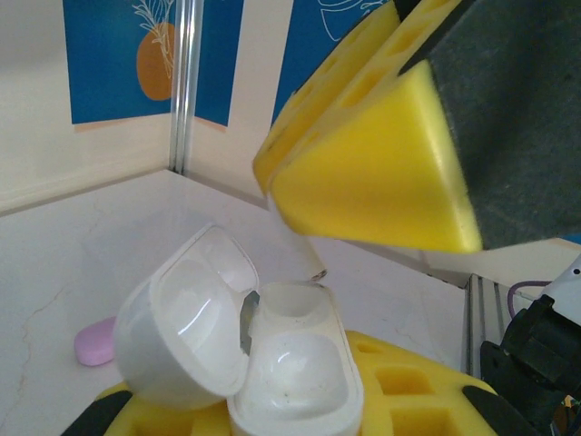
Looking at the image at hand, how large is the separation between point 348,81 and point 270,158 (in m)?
0.030

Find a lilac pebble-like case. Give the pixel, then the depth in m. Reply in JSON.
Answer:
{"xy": [93, 342], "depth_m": 0.362}

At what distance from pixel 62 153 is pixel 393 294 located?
2.086 ft

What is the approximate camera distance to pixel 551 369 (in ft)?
1.145

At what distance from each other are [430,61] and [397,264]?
0.664m

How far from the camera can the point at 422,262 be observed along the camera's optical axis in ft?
2.439

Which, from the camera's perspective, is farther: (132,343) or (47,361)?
(47,361)

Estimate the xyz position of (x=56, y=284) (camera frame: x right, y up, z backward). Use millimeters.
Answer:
(-304, -87, -458)

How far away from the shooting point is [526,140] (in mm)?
58

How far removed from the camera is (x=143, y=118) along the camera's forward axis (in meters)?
0.787

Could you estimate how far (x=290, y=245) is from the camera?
66.4cm

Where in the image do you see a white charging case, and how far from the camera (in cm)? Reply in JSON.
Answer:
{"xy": [292, 368], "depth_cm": 5.9}

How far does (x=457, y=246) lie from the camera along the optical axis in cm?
6.1

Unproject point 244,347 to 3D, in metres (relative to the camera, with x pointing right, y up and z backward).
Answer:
(-0.008, -0.023, -0.062)

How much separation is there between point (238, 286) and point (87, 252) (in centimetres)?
53.4

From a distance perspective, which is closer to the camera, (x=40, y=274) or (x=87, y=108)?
(x=40, y=274)

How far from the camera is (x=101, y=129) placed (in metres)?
0.698

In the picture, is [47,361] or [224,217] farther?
[224,217]

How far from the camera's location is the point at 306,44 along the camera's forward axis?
705mm
